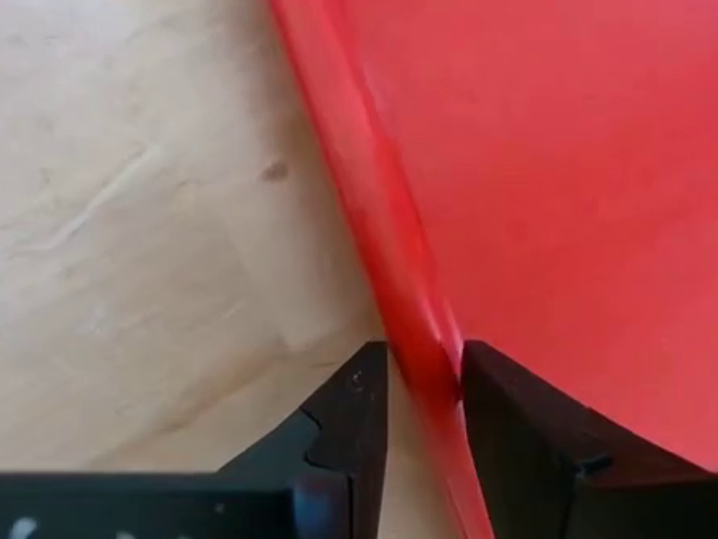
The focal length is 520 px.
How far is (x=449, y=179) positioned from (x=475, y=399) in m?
0.050

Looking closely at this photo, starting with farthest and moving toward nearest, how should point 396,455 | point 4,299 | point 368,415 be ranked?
point 396,455 → point 4,299 → point 368,415

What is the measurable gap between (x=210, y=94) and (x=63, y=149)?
0.098ft

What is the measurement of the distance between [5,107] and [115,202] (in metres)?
0.025

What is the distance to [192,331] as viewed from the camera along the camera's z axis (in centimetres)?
11.0

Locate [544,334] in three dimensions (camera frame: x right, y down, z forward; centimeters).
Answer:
(4.6, 1.6, 12.7)

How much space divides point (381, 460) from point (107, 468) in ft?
0.184

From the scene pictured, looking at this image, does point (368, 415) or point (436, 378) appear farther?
point (436, 378)

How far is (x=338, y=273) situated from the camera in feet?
0.393

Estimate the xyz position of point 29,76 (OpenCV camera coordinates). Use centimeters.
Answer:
(-6.1, -3.6, 10.0)

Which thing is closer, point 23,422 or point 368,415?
point 368,415

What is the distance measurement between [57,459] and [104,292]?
3.4 cm

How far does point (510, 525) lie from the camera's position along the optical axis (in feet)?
0.255

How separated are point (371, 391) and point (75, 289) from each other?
63 millimetres

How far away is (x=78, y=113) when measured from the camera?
0.102 metres

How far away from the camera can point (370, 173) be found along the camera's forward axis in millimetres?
107

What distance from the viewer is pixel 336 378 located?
0.290 ft

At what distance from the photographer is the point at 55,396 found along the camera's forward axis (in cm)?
10.3

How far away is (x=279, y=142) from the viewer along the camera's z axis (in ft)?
0.375

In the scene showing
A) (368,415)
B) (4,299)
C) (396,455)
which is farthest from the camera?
(396,455)

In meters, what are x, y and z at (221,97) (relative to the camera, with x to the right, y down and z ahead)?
(-0.028, -0.036, 0.110)

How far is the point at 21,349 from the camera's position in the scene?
10.1 centimetres
